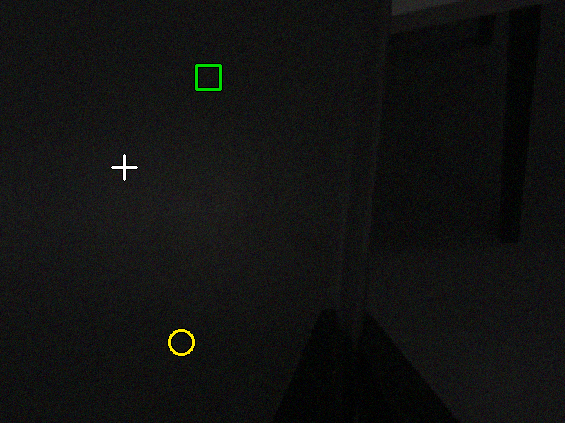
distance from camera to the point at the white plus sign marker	13.8 cm.
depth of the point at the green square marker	13.7 cm.
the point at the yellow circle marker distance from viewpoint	11.6 cm.
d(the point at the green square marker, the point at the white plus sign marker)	3.7 cm.
